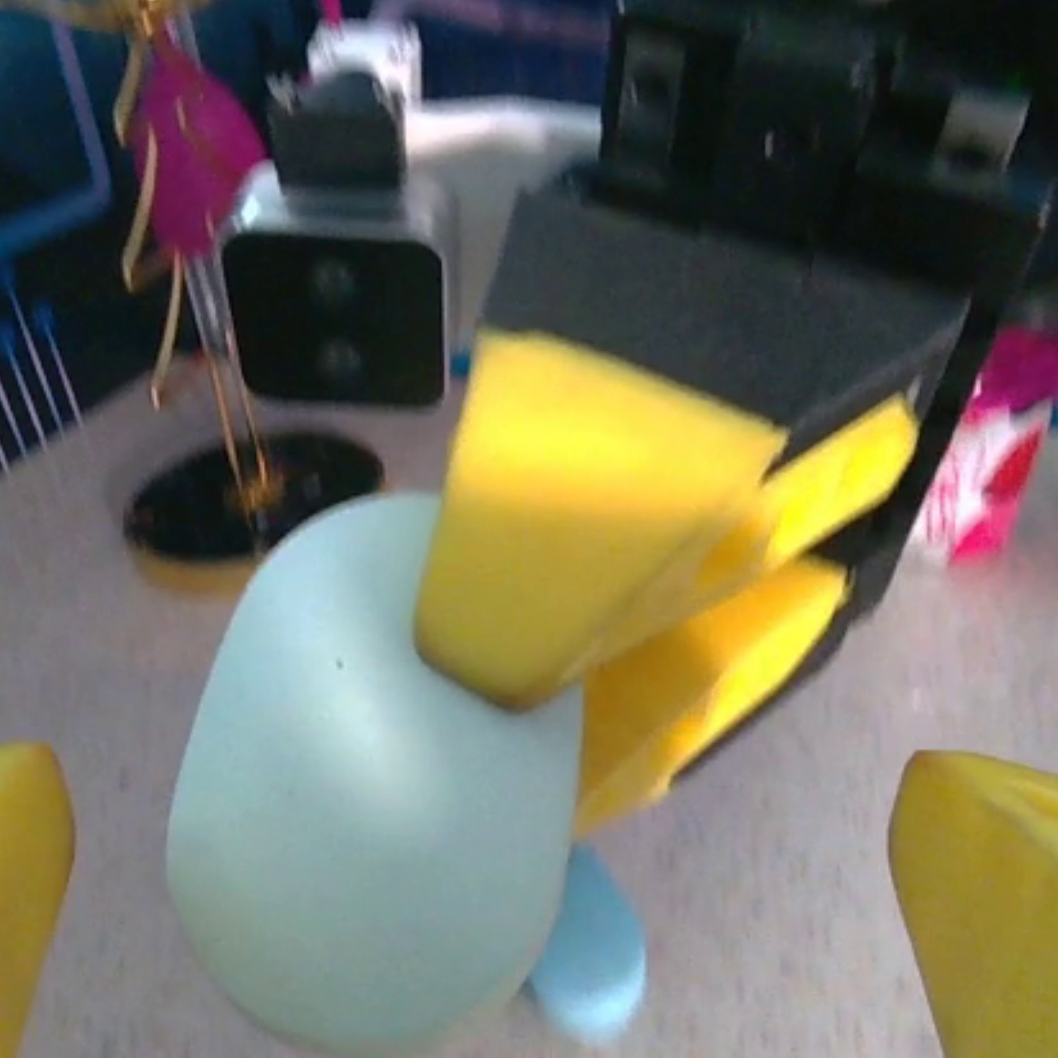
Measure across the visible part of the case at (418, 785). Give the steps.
Actual span ~ 4.0 cm
Endpoints: (195, 714), (570, 833)
Span in pixels = sqrt((570 - 195)**2 + (833 - 714)**2) = 393 px
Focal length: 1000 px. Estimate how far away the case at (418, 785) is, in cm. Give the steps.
Depth = focal length * actual span / span in pixels = 1000 * 4.0 / 393 = 10.2 cm
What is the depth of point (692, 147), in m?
0.15
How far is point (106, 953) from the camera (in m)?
0.35
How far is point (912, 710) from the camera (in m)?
0.41
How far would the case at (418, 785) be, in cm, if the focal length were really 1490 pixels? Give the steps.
Depth = focal length * actual span / span in pixels = 1490 * 4.0 / 393 = 15.2 cm
